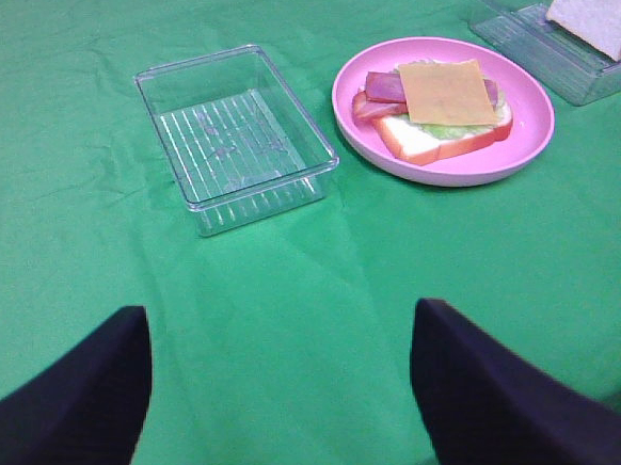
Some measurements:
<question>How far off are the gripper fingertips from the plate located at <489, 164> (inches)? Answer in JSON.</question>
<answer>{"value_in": 16.9}</answer>
